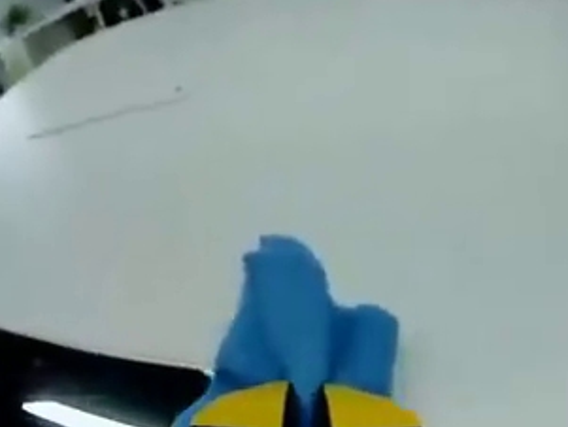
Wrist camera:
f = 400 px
Looking through the camera, the point at (0, 118) is about 68 cm away.
The point at (97, 254) appears at a camera distance of 27 cm.
From the viewpoint of this photo, the point at (133, 218) is 30 cm away.
In this image, the point at (27, 216) is behind the point at (14, 303) by roughly 9 cm.
